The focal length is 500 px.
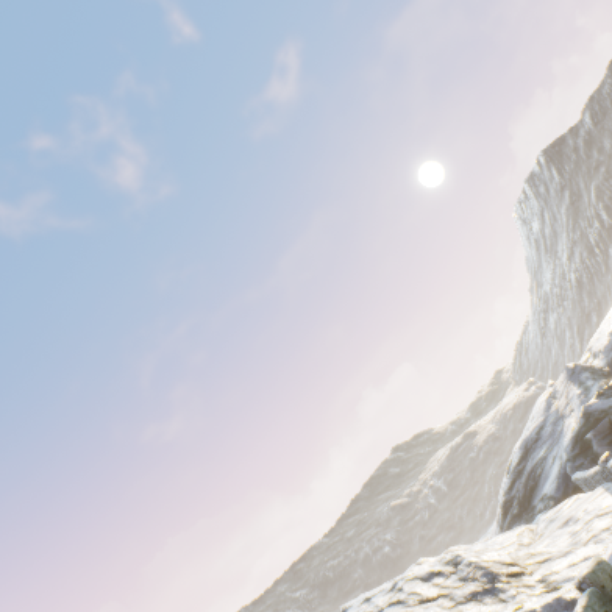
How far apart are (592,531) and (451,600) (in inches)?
218

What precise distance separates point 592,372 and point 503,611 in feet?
74.1

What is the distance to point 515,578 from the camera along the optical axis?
1822 centimetres

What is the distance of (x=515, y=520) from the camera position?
107ft

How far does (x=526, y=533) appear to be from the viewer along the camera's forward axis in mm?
26130

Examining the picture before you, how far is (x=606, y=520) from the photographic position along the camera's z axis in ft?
60.0

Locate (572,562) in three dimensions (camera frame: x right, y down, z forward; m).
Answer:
(8.82, 8.35, 17.07)

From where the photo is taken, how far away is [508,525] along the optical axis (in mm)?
33121

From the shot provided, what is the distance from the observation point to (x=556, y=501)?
26.8 metres

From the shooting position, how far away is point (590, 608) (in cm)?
1065

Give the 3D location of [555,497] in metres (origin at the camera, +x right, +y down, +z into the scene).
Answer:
(13.10, 9.83, 26.82)

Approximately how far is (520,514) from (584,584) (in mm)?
23603

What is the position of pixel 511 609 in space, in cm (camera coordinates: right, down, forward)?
(551, 798, 1394)

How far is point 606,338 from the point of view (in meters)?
35.9

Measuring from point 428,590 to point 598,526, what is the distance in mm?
6679

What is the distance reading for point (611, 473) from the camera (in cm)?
2011
